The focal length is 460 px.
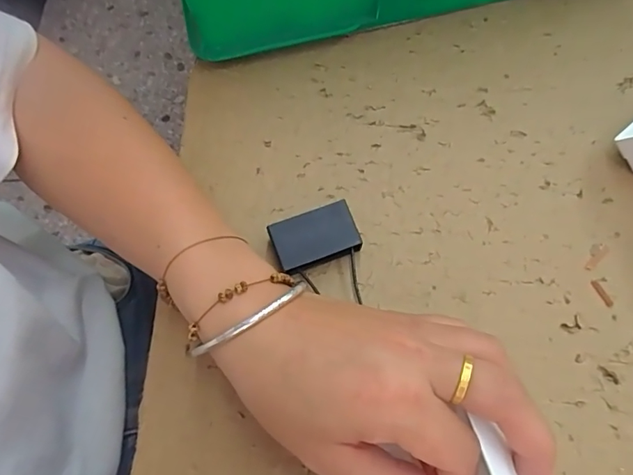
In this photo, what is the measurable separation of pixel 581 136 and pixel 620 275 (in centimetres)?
9.5

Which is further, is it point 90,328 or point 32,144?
point 90,328

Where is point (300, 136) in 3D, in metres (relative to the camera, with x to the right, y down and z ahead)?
(-0.011, -0.068, 0.309)

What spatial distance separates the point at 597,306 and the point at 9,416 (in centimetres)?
29.8

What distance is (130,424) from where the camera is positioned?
0.322 meters

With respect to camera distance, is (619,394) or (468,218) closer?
(619,394)

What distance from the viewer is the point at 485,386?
0.552 ft

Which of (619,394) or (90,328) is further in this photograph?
(90,328)

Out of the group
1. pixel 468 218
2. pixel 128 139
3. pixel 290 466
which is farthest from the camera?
pixel 468 218

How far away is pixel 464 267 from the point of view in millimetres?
265

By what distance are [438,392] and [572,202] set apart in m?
0.173

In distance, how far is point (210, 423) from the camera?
0.776 ft

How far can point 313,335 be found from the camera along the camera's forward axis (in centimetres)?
18.7

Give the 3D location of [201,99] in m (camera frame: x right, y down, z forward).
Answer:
(-0.080, -0.096, 0.322)

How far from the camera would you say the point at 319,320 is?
19.4cm

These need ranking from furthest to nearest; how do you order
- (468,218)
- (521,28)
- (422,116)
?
(521,28) → (422,116) → (468,218)

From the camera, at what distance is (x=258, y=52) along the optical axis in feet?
1.074

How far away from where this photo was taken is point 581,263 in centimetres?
26.2

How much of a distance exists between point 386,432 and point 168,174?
0.164 meters

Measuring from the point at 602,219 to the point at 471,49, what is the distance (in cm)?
15.2

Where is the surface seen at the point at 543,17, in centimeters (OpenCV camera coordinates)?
(16.8, -16.4, 34.4)

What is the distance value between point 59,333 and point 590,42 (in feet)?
1.315

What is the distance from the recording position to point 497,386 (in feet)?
0.550
